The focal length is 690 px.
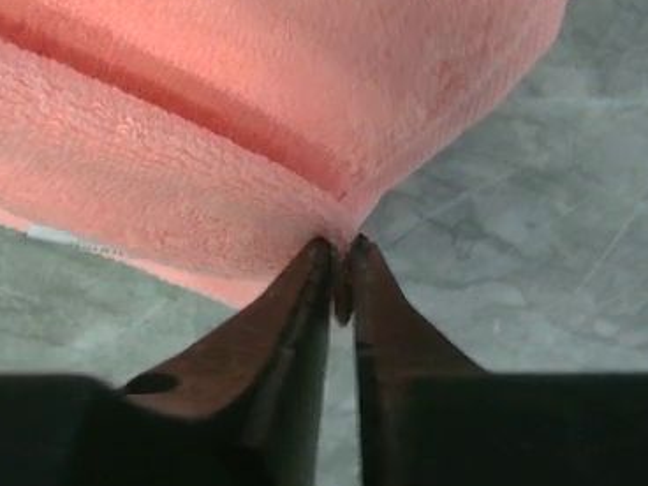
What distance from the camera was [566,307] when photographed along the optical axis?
0.21 meters

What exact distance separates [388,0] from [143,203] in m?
0.06

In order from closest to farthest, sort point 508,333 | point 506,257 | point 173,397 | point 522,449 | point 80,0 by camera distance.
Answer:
point 522,449 < point 173,397 < point 80,0 < point 506,257 < point 508,333

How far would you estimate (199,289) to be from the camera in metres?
0.17

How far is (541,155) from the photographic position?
0.559ft

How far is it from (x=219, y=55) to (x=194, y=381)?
0.238 ft

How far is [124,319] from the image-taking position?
191 mm

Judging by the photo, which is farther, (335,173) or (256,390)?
(335,173)

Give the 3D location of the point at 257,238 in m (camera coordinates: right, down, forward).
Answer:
(-0.014, -0.001, 0.149)

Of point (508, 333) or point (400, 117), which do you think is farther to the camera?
point (508, 333)

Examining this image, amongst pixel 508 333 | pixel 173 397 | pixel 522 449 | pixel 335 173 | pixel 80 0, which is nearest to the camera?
pixel 522 449

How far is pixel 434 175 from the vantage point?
0.17m

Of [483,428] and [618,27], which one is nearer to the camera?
[483,428]

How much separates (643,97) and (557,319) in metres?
0.08

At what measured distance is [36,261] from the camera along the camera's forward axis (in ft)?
0.58

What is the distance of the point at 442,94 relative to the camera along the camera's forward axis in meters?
0.13

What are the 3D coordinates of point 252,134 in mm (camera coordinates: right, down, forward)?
(-14, -22, 139)

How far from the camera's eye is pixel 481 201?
0.18 m

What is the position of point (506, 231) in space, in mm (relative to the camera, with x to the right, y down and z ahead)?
(49, -3, 185)

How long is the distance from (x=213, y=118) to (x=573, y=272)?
0.12 meters

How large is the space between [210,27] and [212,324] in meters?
0.06

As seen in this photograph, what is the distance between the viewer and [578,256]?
0.19 metres

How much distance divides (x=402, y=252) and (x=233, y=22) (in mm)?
83
